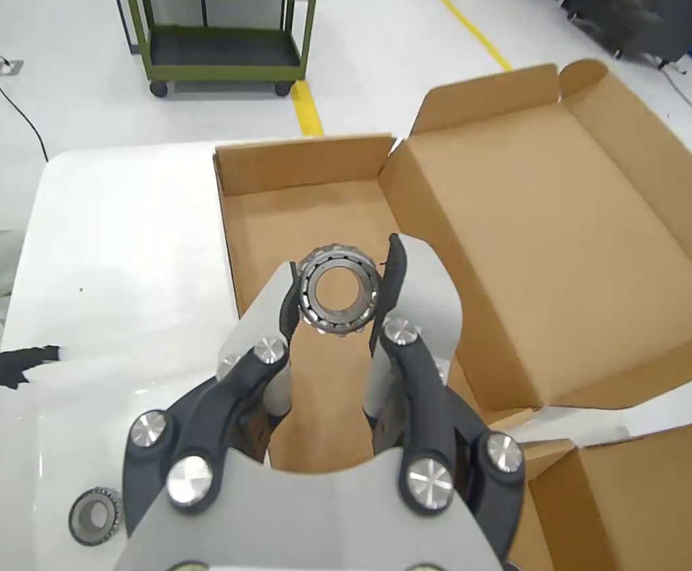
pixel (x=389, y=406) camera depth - 8.9 centimetres
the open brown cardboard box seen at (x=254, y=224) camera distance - 35.2 centimetres
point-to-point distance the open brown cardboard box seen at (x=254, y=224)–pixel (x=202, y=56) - 122.3 centimetres
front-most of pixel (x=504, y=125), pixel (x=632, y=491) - Pixel (x=632, y=491)
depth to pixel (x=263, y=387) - 8.3 centimetres
